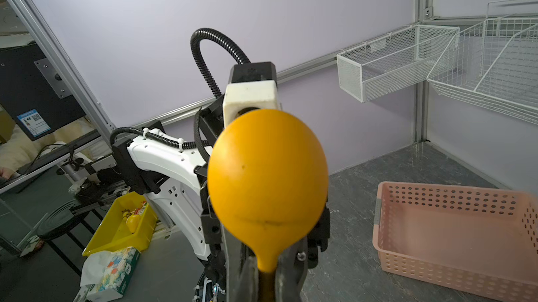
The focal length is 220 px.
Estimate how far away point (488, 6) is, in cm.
50.9
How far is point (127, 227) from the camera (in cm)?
93.1
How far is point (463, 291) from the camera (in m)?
0.441
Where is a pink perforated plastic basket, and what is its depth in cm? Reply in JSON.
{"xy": [459, 244], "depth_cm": 51.0}
